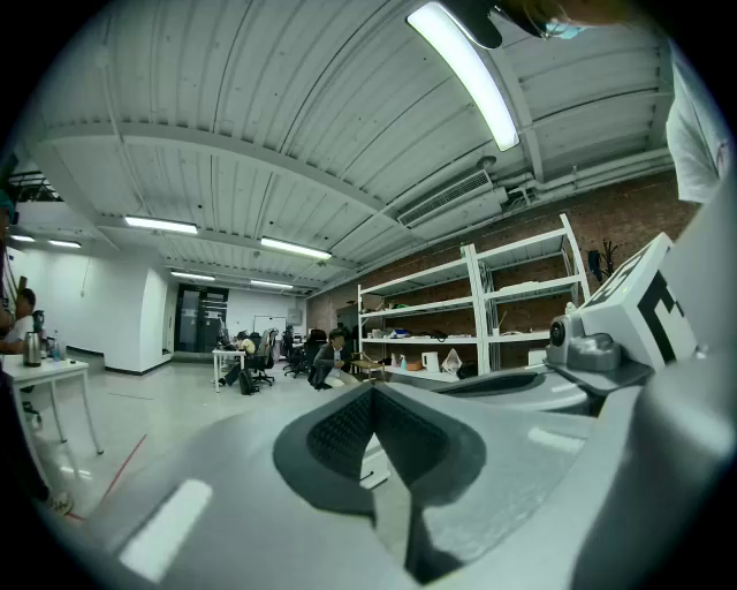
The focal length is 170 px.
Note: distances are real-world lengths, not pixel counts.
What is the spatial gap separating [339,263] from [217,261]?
325.4cm

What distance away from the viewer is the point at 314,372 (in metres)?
2.307

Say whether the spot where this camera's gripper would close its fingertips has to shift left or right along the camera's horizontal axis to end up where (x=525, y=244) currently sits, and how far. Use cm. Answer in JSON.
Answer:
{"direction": "right", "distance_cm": 145.8}

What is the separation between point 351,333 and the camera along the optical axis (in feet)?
11.691

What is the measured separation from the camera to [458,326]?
7.584ft

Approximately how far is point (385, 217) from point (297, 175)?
123.3 cm

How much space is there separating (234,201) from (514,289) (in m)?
3.518

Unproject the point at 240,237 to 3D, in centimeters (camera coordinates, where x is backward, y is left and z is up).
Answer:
(-269.8, 241.9, 110.3)

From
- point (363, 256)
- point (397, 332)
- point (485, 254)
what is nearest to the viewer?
point (485, 254)

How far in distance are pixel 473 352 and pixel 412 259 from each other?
1828 millimetres

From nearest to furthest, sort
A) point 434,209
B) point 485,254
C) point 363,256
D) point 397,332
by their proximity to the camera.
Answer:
point 485,254, point 434,209, point 397,332, point 363,256

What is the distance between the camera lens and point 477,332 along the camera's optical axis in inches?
59.49

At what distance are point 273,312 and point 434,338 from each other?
5298 mm

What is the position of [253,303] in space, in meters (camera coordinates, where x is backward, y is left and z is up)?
(-5.117, 3.845, -0.206)

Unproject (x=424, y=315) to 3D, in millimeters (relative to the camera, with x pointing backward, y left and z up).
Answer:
(-2768, -875, -291)

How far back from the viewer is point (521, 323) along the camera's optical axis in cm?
167.2

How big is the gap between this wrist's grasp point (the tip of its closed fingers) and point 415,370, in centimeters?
228.9

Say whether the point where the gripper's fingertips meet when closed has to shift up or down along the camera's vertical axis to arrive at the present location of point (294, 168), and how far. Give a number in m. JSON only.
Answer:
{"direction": "up", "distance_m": 1.345}

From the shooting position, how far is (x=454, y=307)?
7.530 feet

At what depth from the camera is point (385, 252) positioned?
3.847 meters

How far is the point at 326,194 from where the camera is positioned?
205.3 cm

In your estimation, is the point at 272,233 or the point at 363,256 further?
the point at 363,256

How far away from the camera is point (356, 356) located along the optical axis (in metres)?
3.101

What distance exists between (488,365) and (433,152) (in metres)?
2.185

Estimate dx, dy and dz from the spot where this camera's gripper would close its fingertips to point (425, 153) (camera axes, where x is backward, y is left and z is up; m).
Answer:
(-1.355, -0.560, 1.546)

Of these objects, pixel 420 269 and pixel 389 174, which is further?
pixel 420 269

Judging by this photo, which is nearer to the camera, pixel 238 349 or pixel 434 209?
pixel 434 209
